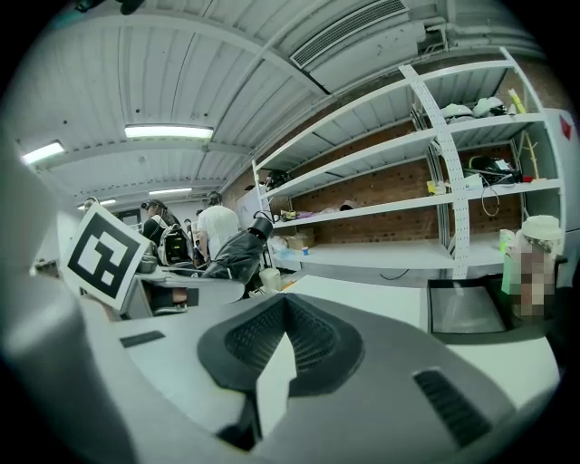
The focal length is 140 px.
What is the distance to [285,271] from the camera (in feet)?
8.852

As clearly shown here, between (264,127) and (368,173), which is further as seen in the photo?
(264,127)

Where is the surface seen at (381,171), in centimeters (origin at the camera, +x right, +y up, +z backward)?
(101.9, 61.4, -127.7)

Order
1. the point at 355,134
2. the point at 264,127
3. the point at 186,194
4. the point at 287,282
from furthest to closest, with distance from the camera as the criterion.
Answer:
the point at 186,194 > the point at 264,127 > the point at 287,282 > the point at 355,134

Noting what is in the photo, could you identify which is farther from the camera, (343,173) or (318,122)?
(343,173)

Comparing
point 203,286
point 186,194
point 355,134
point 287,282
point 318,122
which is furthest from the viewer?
point 186,194

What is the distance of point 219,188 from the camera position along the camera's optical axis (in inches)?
174.47

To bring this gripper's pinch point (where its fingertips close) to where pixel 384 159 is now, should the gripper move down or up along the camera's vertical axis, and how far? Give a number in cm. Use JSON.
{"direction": "up", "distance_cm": 68.9}

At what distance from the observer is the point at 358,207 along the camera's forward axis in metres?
1.071

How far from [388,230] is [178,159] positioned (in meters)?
4.081

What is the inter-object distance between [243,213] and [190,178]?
244.6cm

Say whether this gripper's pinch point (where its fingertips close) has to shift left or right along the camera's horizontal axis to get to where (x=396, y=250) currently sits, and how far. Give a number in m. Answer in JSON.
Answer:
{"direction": "right", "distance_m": 0.988}

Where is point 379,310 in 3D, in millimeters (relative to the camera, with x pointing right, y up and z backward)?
(248, -228, -304)

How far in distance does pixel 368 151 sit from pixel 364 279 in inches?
54.09

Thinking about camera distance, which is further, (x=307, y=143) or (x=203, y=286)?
(x=307, y=143)

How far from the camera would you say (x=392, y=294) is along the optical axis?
1.114 ft

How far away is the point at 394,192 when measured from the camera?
122.9 cm

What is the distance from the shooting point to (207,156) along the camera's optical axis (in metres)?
2.704

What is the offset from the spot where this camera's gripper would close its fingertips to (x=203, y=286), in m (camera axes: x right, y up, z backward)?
(-0.083, -0.009, -0.017)

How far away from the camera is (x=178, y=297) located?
0.107 metres

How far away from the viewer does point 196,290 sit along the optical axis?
11.7 centimetres

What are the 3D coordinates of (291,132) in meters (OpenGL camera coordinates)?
(0.038, 1.596, -2.037)

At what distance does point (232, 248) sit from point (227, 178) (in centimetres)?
480.8

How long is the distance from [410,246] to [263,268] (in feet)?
9.031

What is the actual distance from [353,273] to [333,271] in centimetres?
29.3

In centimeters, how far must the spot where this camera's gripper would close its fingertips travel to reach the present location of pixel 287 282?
190.9

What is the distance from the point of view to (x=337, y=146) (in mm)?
1516
